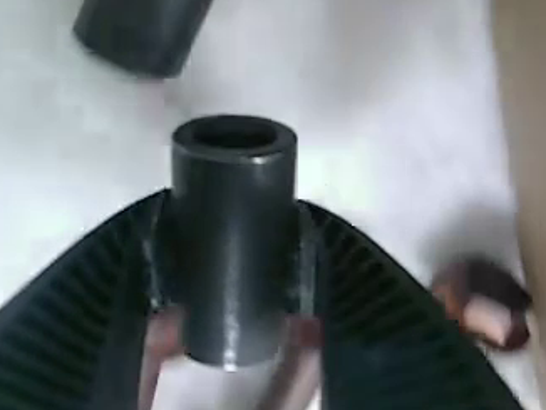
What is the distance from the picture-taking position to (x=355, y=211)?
0.138m

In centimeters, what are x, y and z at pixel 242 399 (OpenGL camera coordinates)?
(-0.6, -3.9, -15.8)

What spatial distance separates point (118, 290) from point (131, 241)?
0.034ft

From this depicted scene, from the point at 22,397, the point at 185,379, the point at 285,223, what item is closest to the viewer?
the point at 22,397

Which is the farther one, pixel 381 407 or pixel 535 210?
pixel 535 210

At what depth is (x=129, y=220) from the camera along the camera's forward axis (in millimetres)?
114

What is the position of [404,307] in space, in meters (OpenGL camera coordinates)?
(0.018, -0.014, -0.104)

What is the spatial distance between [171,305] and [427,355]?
43 millimetres

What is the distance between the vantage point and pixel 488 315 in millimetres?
140

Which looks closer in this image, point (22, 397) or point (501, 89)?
point (22, 397)

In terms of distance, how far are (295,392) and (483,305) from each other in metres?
0.038

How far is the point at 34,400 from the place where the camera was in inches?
3.40

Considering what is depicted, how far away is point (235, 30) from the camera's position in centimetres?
12.1

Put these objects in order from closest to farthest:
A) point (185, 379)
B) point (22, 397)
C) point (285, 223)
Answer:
point (22, 397) → point (285, 223) → point (185, 379)

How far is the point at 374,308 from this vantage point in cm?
10.4

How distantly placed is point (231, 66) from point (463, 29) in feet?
0.126

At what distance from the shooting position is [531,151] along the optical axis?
11.6 centimetres

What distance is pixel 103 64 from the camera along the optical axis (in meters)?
0.123

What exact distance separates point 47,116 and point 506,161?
80 mm

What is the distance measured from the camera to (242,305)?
11.4 cm

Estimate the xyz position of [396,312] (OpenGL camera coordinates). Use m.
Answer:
(0.016, -0.014, -0.103)

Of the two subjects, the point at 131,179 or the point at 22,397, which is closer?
the point at 22,397
